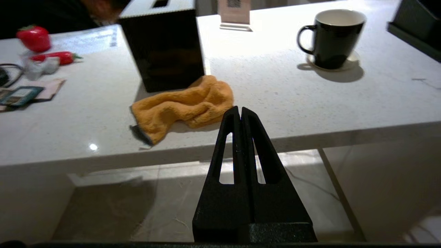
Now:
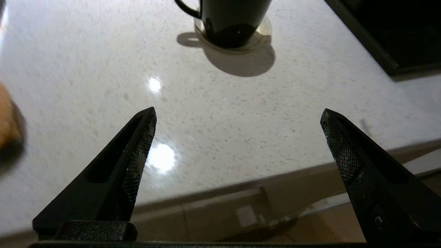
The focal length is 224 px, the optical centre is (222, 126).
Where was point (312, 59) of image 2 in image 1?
[393, 71]
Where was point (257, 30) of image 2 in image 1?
[348, 59]
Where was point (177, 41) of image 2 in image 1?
[297, 68]
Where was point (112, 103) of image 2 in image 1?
[270, 96]
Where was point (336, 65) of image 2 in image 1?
[413, 73]
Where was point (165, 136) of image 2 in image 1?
[302, 109]
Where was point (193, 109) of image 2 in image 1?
[315, 98]
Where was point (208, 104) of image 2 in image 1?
[324, 95]
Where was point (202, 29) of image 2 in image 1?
[312, 61]
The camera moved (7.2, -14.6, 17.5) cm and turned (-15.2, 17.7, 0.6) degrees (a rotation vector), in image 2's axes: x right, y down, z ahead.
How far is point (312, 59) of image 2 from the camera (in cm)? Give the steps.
Match in image 1: (393, 71)
Lens distortion: small
Without the rotation = (393, 71) rotated by (15.2, -17.7, -0.6) degrees = (312, 16)
Shift in y = 16 − 59 = -43 px
Pixels from centre = 16 − 126 = -110 px
Depth = (focal length × move down − pixels from centre × move ahead) / shift = (224 × (-14.6) − (-110) × 17.5) / (-43) = (-3270.4 − (-1925)) / (-43) = -1345.4 / (-43) = 31.3 cm
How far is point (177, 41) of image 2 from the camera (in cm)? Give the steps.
Match in image 1: (297, 68)
Lens distortion: small
Without the rotation = (297, 68) rotated by (15.2, -17.7, -0.6) degrees = (228, 3)
Shift in x = 228 − 177 = 51 px
Pixels from centre = 228 − 222 = 6 px
Depth = (focal length × move right − pixels from centre × move ahead) / shift = (224 × 7.2 − 6 × 17.5) / 51 = (1612.8 − 105) / 51 = 1507.8 / 51 = 29.6 cm
